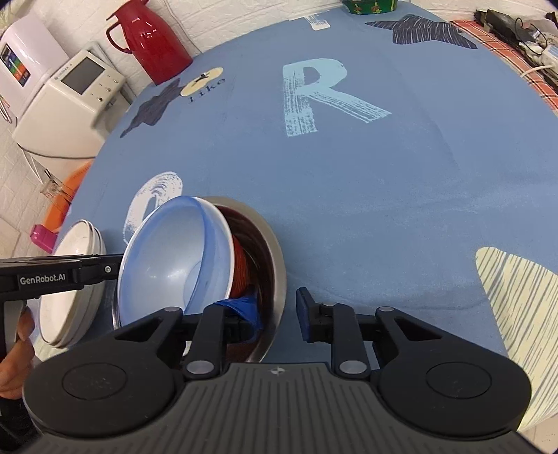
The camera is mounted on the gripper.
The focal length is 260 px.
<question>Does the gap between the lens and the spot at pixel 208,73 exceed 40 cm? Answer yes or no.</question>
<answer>yes</answer>
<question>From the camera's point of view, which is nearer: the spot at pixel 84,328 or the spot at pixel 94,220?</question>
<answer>the spot at pixel 84,328</answer>
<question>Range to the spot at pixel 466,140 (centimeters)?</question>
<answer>19.2 cm</answer>
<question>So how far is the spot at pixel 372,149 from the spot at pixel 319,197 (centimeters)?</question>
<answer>7.2 cm</answer>
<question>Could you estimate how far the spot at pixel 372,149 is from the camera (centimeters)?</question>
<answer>22.6 cm</answer>
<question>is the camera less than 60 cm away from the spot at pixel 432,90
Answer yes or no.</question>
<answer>yes</answer>
